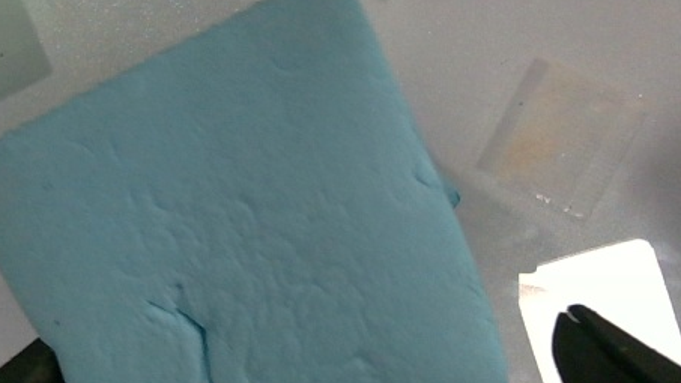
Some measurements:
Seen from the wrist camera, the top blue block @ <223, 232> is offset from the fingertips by 1.5 centimeters to the left.
